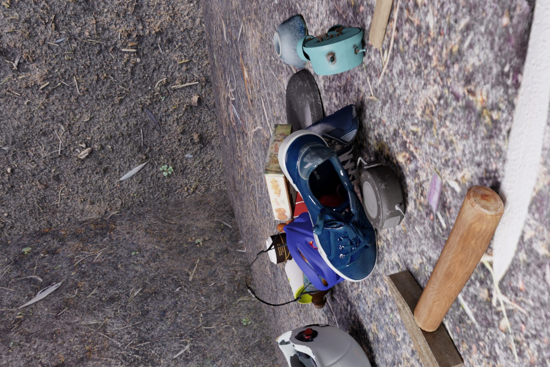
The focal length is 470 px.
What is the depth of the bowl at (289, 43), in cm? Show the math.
Edges: (297, 14), (295, 67)
Actual size ≈ 10.7 cm
Size in pixels = √((297 − 295)² + (67 − 14)²) = 53 px
Depth = focal length × actual size ÷ size in pixels = 470 × 10.7 ÷ 53 = 94.9 cm
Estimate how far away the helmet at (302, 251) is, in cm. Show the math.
Edges: (283, 227), (324, 303)
Actual size ≈ 17.0 cm
Size in pixels = √((324 − 283)² + (303 − 227)²) = 86 px
Depth = focal length × actual size ÷ size in pixels = 470 × 17.0 ÷ 86 = 92.9 cm
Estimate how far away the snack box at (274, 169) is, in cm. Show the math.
Edges: (277, 124), (279, 221)
Actual size ≈ 20.2 cm
Size in pixels = √((279 − 277)² + (221 − 124)²) = 97 px
Depth = focal length × actual size ÷ size in pixels = 470 × 20.2 ÷ 97 = 97.9 cm
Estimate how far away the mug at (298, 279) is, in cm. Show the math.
Edges: (289, 260), (305, 303)
Actual size ≈ 12.6 cm
Size in pixels = √((305 − 289)² + (303 − 260)²) = 46 px
Depth = focal length × actual size ÷ size in pixels = 470 × 12.6 ÷ 46 = 128.7 cm
